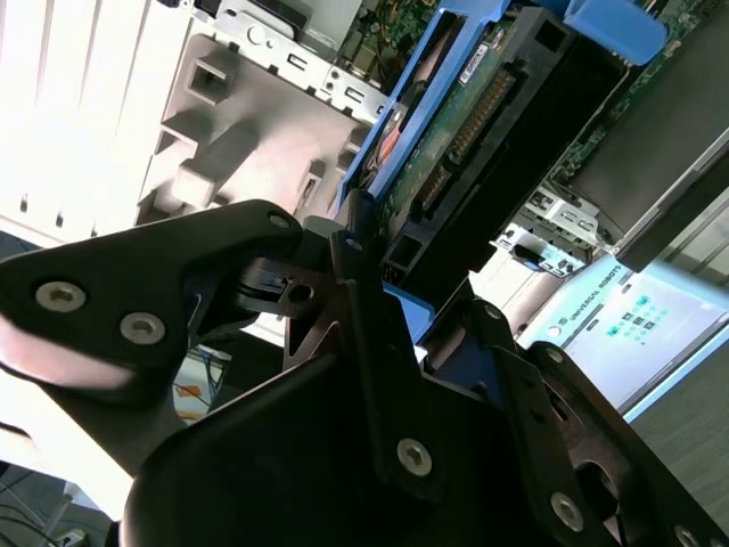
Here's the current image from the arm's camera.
From where the camera is, is the spot at pixel [252, 418] the more distant one compared to the spot at pixel [595, 264]? Return a boolean. Answer: False
From the camera, how far is the spot at pixel [46, 354]? Answer: 0.062 m
From the camera, how far is the spot at pixel [51, 144]? Answer: 0.469 m
The spot at pixel [257, 42] is it farther from camera than the spot at pixel [78, 425]? Return a boolean. Answer: True
the depth at the spot at pixel [599, 336]? Answer: 0.529 m
how far away is the spot at pixel [257, 42] from the spot at pixel [78, 425] Answer: 0.248 m
